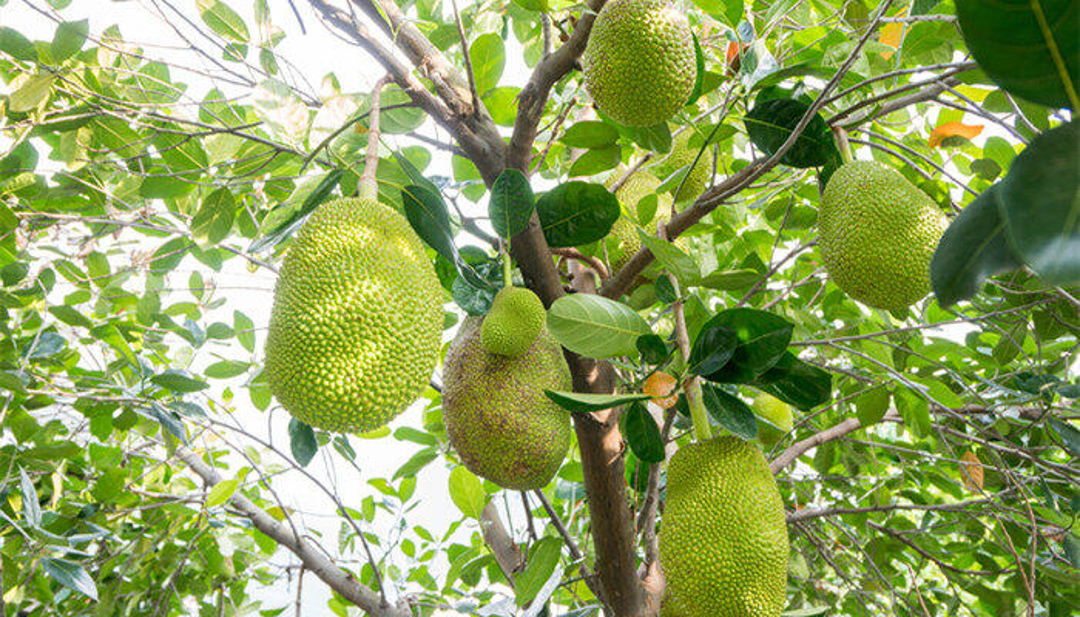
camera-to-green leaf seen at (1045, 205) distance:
19.6 inches
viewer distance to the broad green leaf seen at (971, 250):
25.2 inches
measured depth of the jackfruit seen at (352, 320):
46.7 inches
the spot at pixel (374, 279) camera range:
48.2 inches
